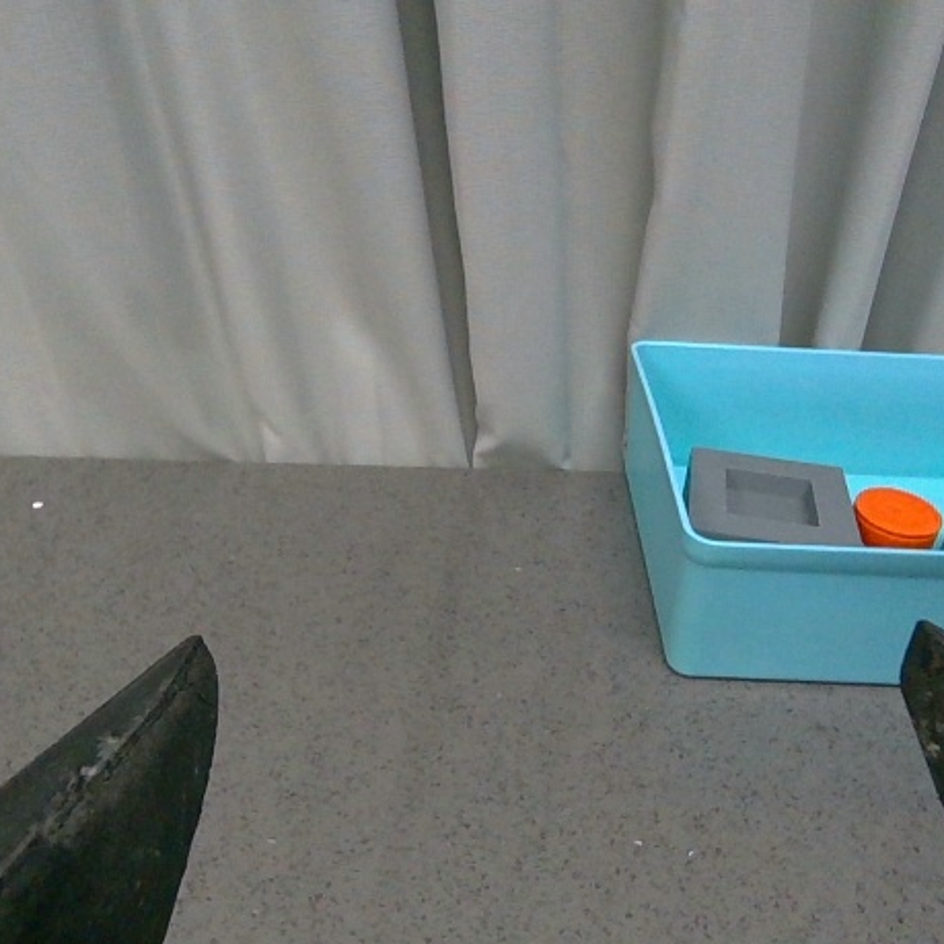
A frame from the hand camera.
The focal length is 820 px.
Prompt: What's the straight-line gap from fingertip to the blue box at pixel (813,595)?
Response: 0.351 m away.

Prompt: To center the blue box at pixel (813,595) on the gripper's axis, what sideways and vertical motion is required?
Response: You'd move 0.162 m right and 0.178 m down.

